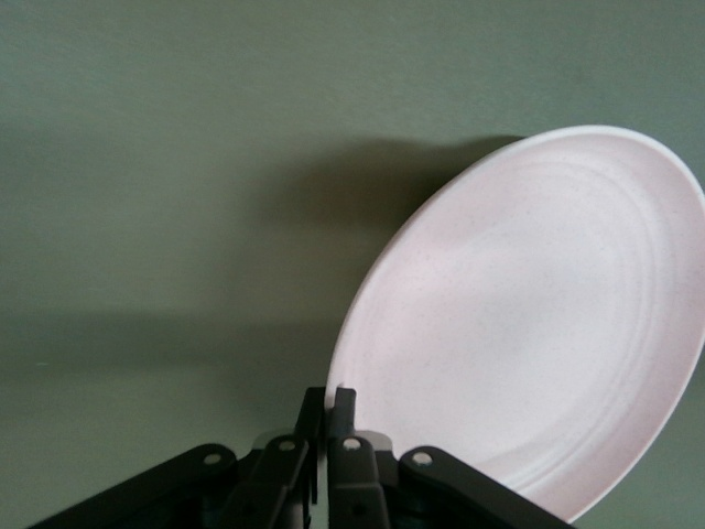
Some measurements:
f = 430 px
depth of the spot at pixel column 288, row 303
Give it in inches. 8.8 in.
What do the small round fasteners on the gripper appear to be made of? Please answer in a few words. Silver-coloured metal
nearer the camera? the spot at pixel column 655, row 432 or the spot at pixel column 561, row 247 The spot at pixel column 561, row 247.
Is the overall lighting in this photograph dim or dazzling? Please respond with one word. Dim
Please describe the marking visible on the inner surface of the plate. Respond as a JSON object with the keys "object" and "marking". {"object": "plate", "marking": "faint curved concentric lines"}
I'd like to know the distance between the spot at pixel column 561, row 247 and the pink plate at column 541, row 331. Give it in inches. 1.8 in.
